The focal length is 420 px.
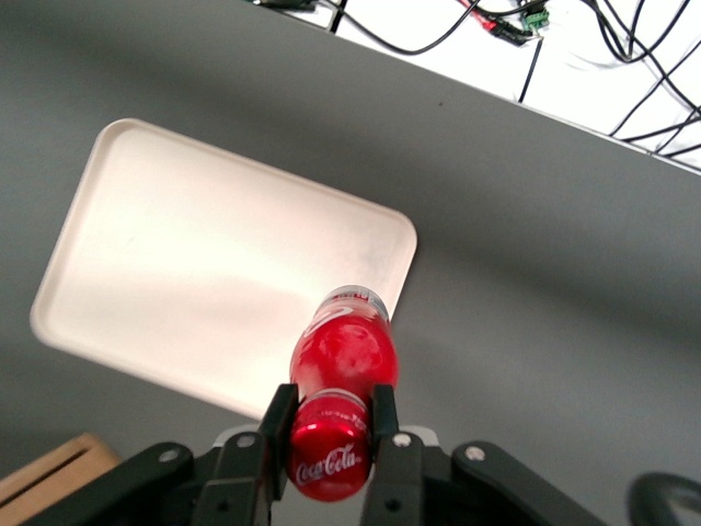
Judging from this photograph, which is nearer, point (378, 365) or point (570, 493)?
point (378, 365)

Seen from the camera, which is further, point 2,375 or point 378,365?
point 2,375

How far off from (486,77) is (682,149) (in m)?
0.255

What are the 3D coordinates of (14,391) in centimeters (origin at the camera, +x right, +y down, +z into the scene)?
(-38.3, 14.4, 47.0)

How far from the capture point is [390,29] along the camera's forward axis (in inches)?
19.84

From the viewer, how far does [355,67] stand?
49.4cm

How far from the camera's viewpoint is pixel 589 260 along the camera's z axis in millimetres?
498

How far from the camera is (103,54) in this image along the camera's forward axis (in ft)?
1.589

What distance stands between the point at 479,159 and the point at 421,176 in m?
0.072

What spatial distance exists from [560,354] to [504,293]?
98mm

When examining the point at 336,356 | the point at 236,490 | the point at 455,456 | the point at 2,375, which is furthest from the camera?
the point at 2,375

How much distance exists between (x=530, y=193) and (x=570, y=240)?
0.073 meters

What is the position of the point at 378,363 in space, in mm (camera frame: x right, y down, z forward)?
(9, 38, 161)

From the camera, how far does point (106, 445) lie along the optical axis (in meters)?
0.469

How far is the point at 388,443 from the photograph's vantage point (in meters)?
0.109

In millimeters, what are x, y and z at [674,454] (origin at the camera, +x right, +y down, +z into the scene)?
(376, 225, 494)

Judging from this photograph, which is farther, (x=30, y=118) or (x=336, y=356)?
(x=30, y=118)

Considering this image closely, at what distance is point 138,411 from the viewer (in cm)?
47.4

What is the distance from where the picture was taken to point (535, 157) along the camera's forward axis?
19.64 inches

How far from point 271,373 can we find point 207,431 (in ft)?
0.320

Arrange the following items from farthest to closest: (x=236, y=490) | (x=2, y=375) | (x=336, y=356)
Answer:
1. (x=2, y=375)
2. (x=336, y=356)
3. (x=236, y=490)

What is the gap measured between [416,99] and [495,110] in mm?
95

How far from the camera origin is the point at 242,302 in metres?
0.481
